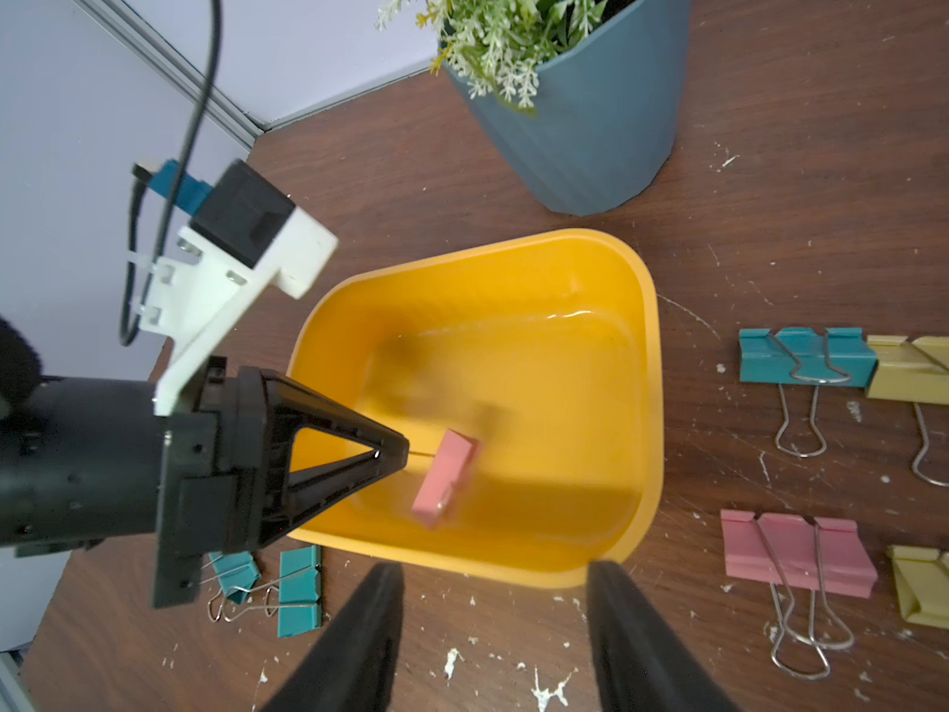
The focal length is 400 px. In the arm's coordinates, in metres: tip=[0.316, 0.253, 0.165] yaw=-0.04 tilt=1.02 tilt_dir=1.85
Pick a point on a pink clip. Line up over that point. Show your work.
Pink clip: pixel (848, 569)
Spot straight below the gripper: (571, 586)
Gap right in the picture ≈ 0.099 m
Gap up in the picture ≈ 0.006 m
Picture right, in the arm's axes = (cos(yaw), sin(yaw)) = (cos(-0.04), sin(-0.04)) = (0.999, -0.040)
Picture up, in the arm's axes = (-sin(yaw), cos(yaw)) = (0.040, 0.999)
Move = gap right × picture right + gap up × picture up = 0.099 × (0.999, -0.040) + 0.006 × (0.040, 0.999) = (0.099, 0.002) m
New position = tip + move = (0.316, 0.253) + (0.099, 0.002) = (0.415, 0.255) m
Distance to move = √(0.099² + 0.002²) = 0.099 m
Lined up before moving (within 0.02 m)? 0.099 ≥ 0.02, so no
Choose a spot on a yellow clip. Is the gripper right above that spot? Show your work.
Yellow clip: pixel (931, 369)
Spot straight below the gripper: (571, 586)
Gap right in the picture ≈ 0.151 m
Gap up in the picture ≈ 0.078 m
Picture right, in the arm's axes = (cos(yaw), sin(yaw)) = (cos(-0.04), sin(-0.04)) = (0.999, -0.040)
Picture up, in the arm's axes = (-sin(yaw), cos(yaw)) = (0.040, 0.999)
Move = gap right × picture right + gap up × picture up = 0.151 × (0.999, -0.040) + 0.078 × (0.040, 0.999) = (0.154, 0.072) m
New position = tip + move = (0.316, 0.253) + (0.154, 0.072) = (0.470, 0.325) m
Distance to move = √(0.154² + 0.072²) = 0.170 m
Lined up (within 0.02 m)? 0.170 ≥ 0.02, so no
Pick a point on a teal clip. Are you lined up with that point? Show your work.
Teal clip: pixel (789, 357)
Spot straight below the gripper: (571, 586)
Gap right in the picture ≈ 0.104 m
Gap up in the picture ≈ 0.094 m
Picture right, in the arm's axes = (cos(yaw), sin(yaw)) = (cos(-0.04), sin(-0.04)) = (0.999, -0.040)
Picture up, in the arm's axes = (-sin(yaw), cos(yaw)) = (0.040, 0.999)
Move = gap right × picture right + gap up × picture up = 0.104 × (0.999, -0.040) + 0.094 × (0.040, 0.999) = (0.108, 0.090) m
New position = tip + move = (0.316, 0.253) + (0.108, 0.090) = (0.424, 0.343) m
Distance to move = √(0.108² + 0.090²) = 0.141 m
Lined up (within 0.02 m)? 0.141 ≥ 0.02, so no
